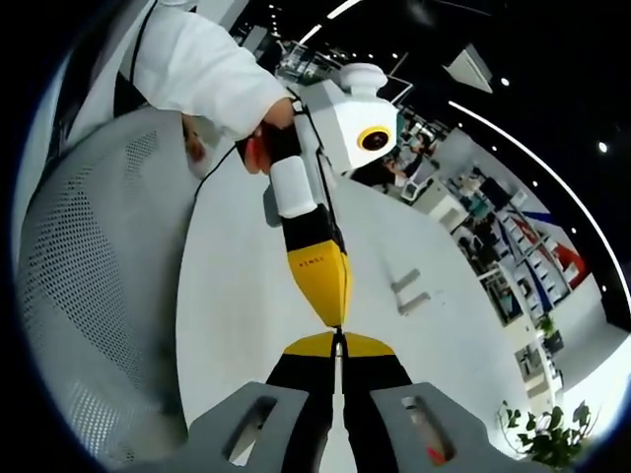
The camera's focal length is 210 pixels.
Estimate the extra distance from the camera to the point at (494,195) compared with the point at (240,106). Measure in centimetres. Roughly is fine. Answer in JSON.
=> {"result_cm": 274}
depth of the point at (366,198)
Measure in centimetres. Roughly is fine. Answer in JSON.
=> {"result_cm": 67}
Please tell me the depth of the point at (245,128) as seen from the camera. Measure in centimetres. Roughly is fine. Answer in JSON.
=> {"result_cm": 14}
What depth does the camera see the point at (330,328) at, in centimetres? Roughly is fine. Answer in JSON.
=> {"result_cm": 28}
How far is the point at (174,146) from me, looking through this camera, in centimetres? Roughly is fine. Answer in JSON.
=> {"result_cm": 21}
Estimate, in the real 3D scene, the distance from the point at (494,195) to the point at (258,259). Measure in centimetres. Roughly is fine. Answer in JSON.
=> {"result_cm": 414}
Range to the point at (258,259), in centimetres? Roughly is fine. Answer in JSON.
=> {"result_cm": 29}
